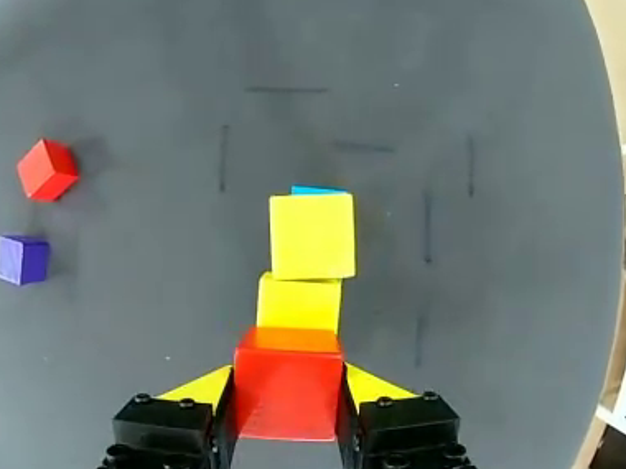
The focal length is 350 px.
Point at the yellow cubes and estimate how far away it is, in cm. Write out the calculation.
Position in the image: (312, 236)
Edges: (313, 191), (313, 280)
Apparent size = 280 - 191 = 89 px
Real size ~ 3.2 cm
Depth = focal length * real size / apparent size = 350 * 3.2 / 89 = 12.6 cm
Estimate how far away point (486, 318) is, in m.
0.213
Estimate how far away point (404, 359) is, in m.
0.214
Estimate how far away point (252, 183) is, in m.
0.211
